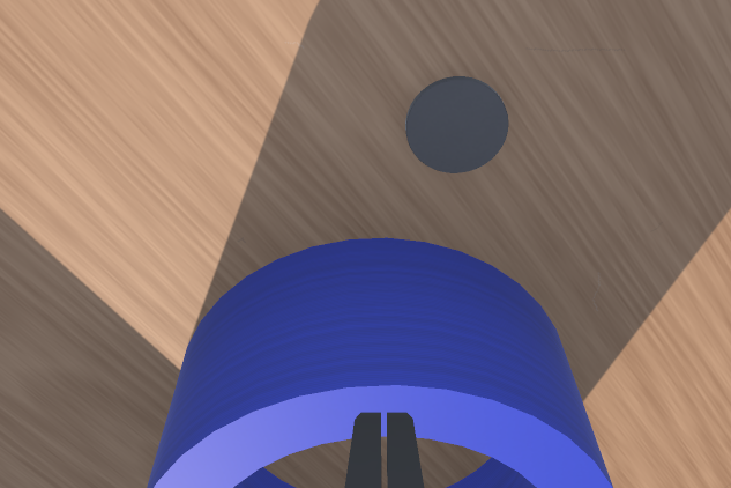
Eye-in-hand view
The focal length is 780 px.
**Question:** How far do I shift left or right to line up with the coin?
**Answer:** right by 1.6cm

**Question:** How far do I shift left or right to line up with the spot at pixel column 439, row 443?
**Answer:** right by 1.5cm

**Question:** How far do I shift left or right to line up with the spot at pixel column 427, row 206?
**Answer:** right by 1.0cm

